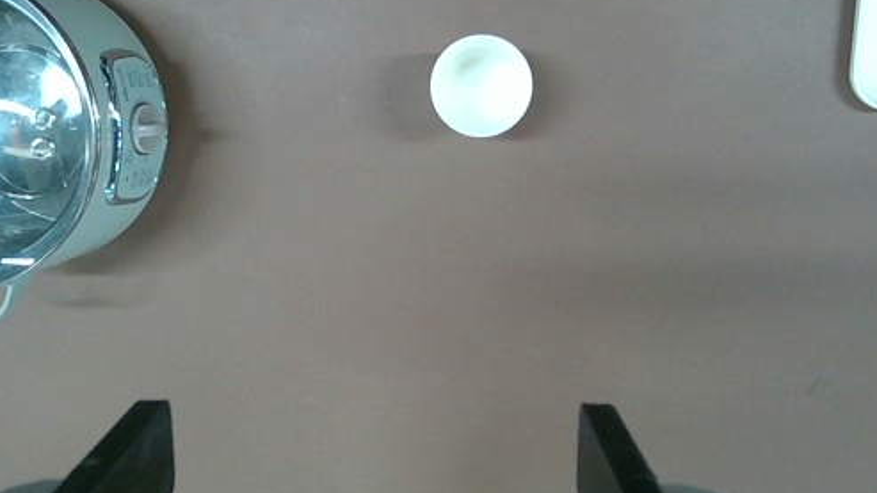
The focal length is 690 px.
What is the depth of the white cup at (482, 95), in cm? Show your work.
Real size: about 7.6 cm
Opposite edges: (482, 34), (482, 136)
Apparent size = 136 - 34 = 102 px
Depth = focal length * real size / apparent size = 690 * 7.6 / 102 = 51.4 cm
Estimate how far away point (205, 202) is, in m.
0.633
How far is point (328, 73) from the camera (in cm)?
61.0
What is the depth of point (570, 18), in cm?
59.1
